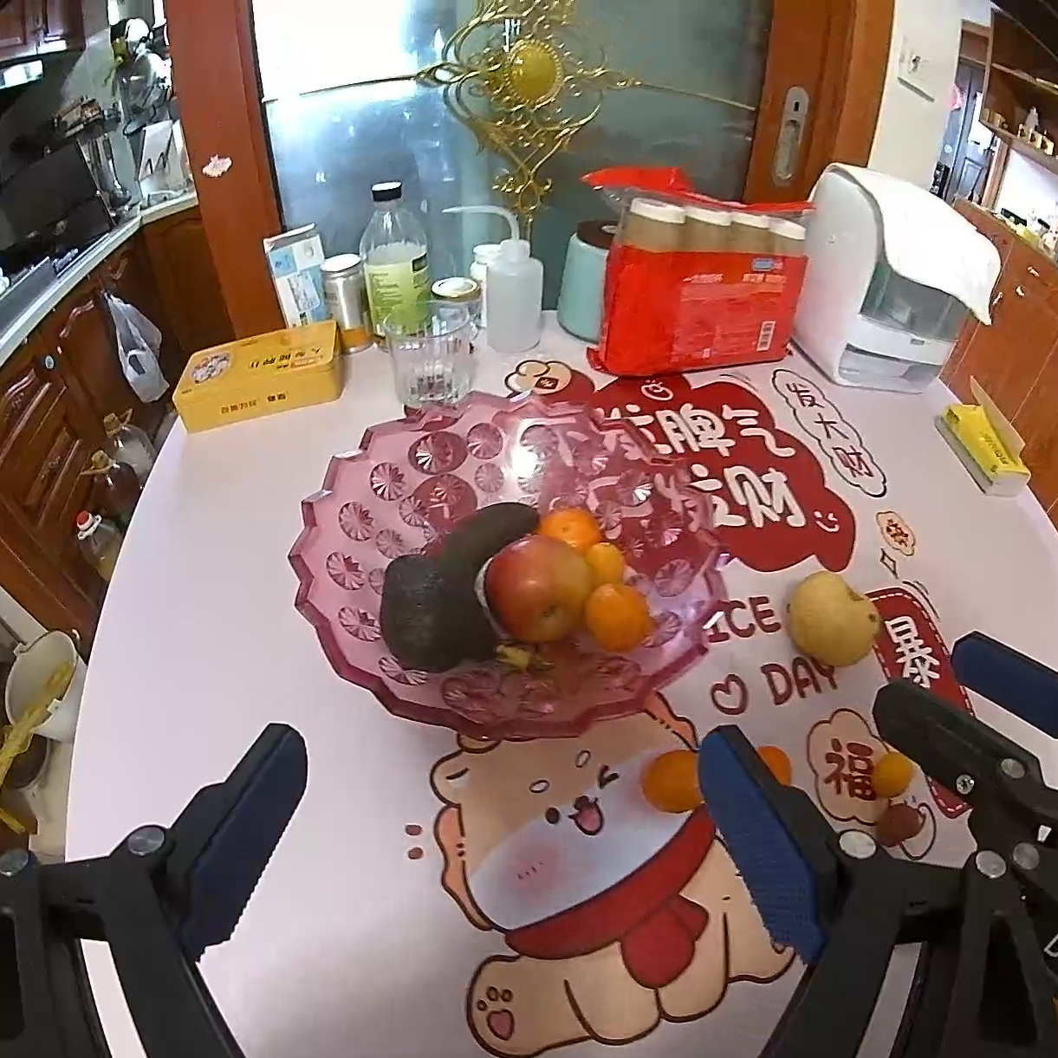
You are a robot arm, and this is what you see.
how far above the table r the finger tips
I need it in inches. 7.6
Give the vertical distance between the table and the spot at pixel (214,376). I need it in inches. 1.9
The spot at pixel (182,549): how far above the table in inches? 0.0
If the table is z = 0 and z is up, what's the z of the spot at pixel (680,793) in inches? 1.2
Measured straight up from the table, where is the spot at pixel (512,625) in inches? 1.5
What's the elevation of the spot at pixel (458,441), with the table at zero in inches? 1.8
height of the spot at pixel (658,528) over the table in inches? 1.6
